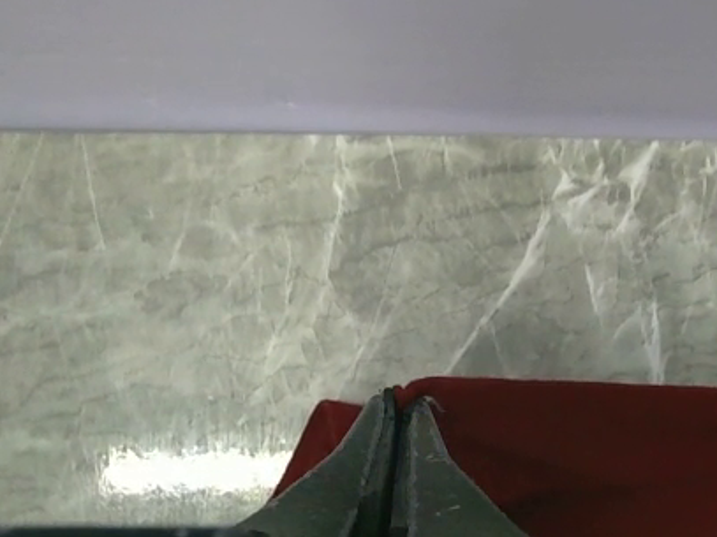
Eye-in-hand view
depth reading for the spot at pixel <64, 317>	23 cm.
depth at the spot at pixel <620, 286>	22 cm.
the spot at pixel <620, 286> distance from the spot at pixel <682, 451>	6 cm.
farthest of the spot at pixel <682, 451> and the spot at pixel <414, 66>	The spot at pixel <414, 66>.
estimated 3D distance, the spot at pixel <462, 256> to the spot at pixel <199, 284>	8 cm.
